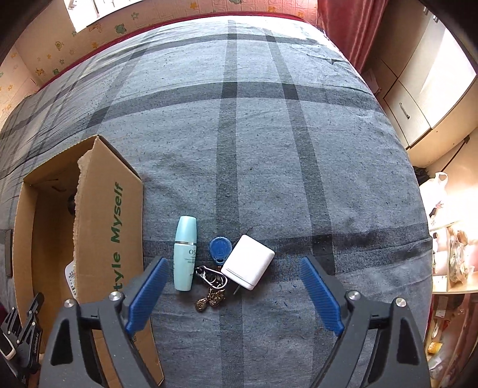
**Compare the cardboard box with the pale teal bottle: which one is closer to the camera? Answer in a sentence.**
That would be the cardboard box.

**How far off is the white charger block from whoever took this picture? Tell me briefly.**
Roughly 187mm.

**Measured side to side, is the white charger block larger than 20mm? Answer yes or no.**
Yes.

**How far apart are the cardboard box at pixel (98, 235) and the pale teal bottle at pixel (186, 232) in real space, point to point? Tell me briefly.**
Around 97mm.

